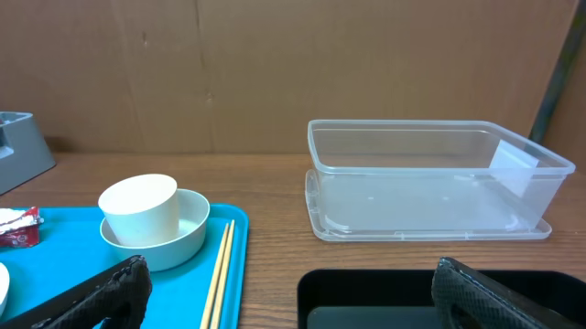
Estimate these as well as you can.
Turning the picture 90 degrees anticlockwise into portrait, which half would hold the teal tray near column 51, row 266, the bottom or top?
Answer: Bottom
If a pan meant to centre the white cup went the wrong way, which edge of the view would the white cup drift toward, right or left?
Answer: Left
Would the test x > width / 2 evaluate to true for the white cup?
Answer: No
